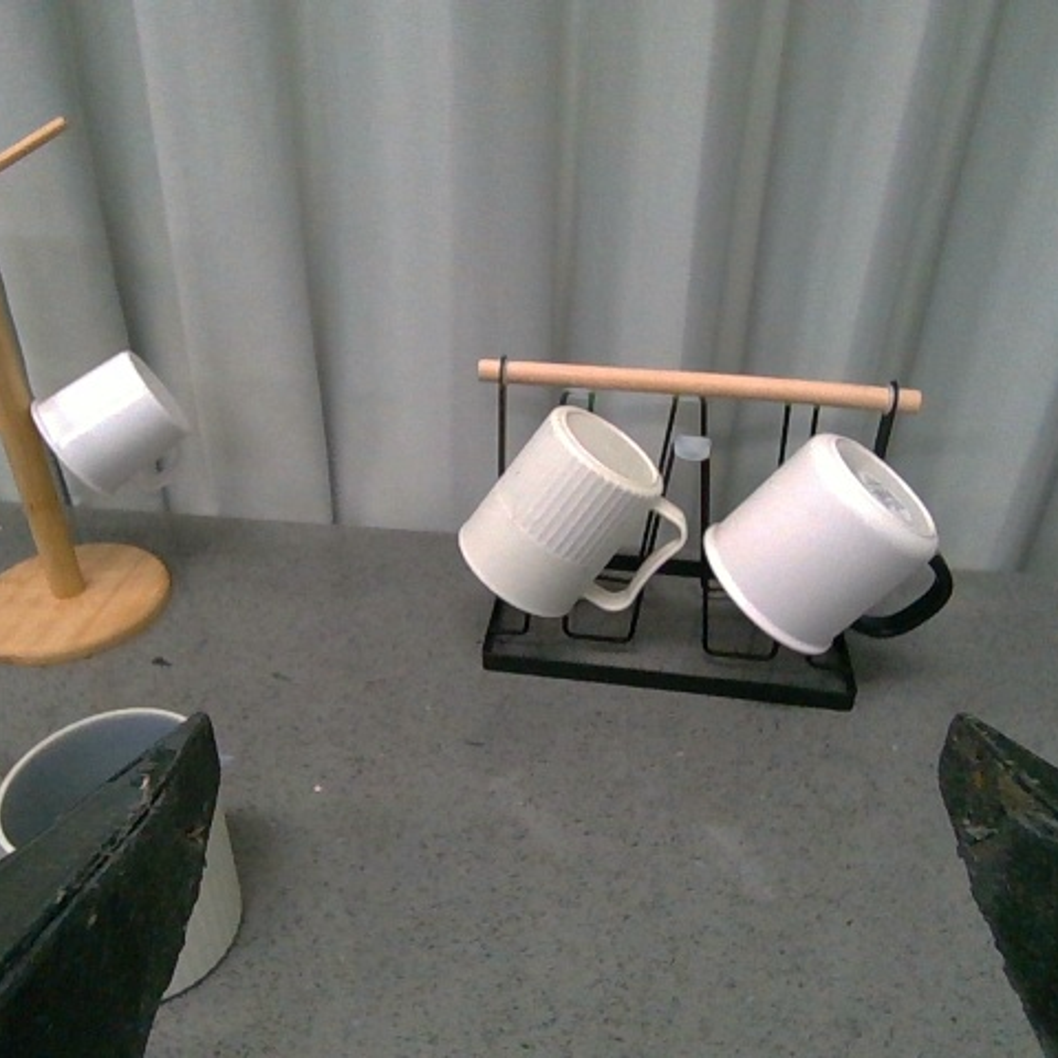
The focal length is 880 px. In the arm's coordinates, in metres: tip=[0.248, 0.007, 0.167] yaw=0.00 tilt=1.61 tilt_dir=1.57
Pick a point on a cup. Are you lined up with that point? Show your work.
Cup: at (574, 494)
Where the gripper would land if lowered straight down: below the image
Offset right in the image ~ 0.032 m
Offset up in the image ~ 0.344 m
Image right, in the arm's axes = (cos(yaw), sin(yaw)) = (cos(0.00), sin(0.00)) = (1.000, 0.000)
Image up, in the arm's axes = (-sin(yaw), cos(yaw)) = (0.000, 1.000)
Move = offset right * image right + offset up * image up = 0.032 * (1.000, 0.000) + 0.344 * (0.000, 1.000) = (0.032, 0.344) m
Goal = tip + move = (0.248, 0.007) + (0.032, 0.344) = (0.280, 0.351) m
Length of the move = sqrt(0.032**2 + 0.344**2) = 0.345 m
Lined up (within 0.02 m)? 0.345 >= 0.02, so no
